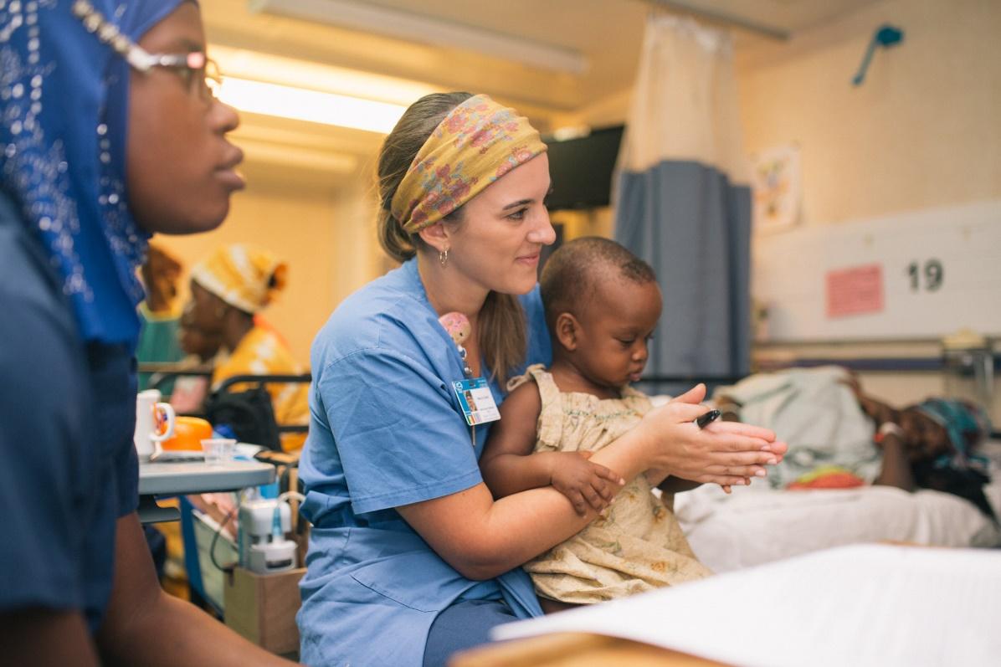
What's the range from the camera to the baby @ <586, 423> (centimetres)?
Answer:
177.9
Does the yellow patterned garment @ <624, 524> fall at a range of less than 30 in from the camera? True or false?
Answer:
false
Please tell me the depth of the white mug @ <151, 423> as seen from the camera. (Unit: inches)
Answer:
74.8
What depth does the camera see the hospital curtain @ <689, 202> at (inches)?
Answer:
147.0
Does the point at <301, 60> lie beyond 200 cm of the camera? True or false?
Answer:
true
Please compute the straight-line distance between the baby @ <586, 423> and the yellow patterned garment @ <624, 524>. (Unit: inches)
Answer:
6.4
